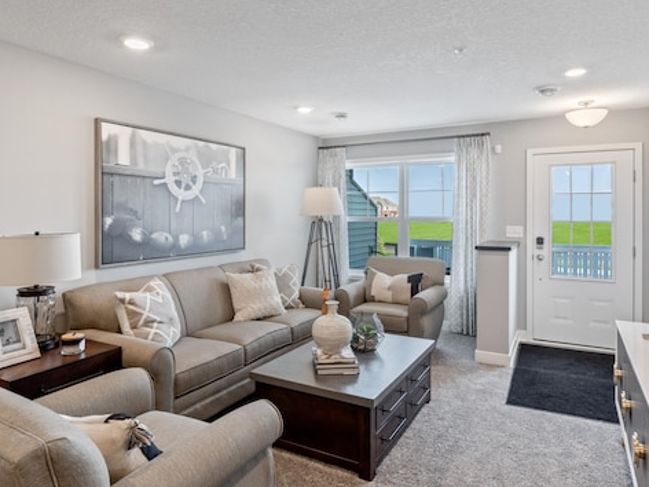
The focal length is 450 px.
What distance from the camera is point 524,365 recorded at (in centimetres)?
404

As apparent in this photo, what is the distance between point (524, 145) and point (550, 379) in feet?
7.84

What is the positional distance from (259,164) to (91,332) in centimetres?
250

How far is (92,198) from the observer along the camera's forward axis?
3.18 m

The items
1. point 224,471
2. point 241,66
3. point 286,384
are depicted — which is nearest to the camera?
point 224,471

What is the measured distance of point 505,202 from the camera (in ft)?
15.8

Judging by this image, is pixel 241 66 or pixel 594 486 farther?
pixel 241 66

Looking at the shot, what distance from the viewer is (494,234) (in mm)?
4893

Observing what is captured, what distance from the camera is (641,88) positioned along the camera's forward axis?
3458 mm

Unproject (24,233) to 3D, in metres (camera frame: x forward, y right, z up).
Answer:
(2.80, -1.85, 0.07)

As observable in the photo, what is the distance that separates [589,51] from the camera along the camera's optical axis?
8.81 ft

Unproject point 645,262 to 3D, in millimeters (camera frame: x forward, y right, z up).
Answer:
(4218, 3069, -174)

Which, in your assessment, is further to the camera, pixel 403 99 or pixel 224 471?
pixel 403 99

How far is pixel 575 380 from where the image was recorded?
12.0 ft

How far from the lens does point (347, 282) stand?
19.0 ft

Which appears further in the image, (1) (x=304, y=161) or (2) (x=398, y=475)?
(1) (x=304, y=161)

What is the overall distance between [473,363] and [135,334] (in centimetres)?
286

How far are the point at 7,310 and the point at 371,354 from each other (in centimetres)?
211

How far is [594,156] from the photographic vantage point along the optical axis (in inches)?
172

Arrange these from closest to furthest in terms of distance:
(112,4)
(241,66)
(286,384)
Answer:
(112,4) → (286,384) → (241,66)

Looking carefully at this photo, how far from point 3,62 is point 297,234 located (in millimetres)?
3391

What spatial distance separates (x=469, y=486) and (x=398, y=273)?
9.19ft

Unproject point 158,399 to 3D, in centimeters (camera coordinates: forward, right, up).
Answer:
(246, -89, -83)
